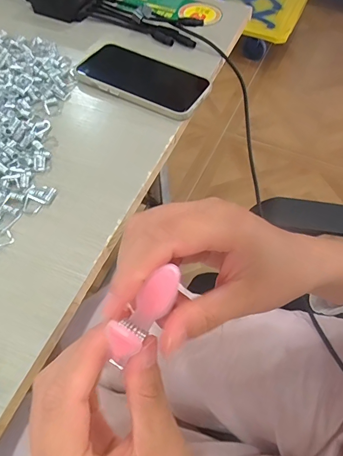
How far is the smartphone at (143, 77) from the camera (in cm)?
42.1
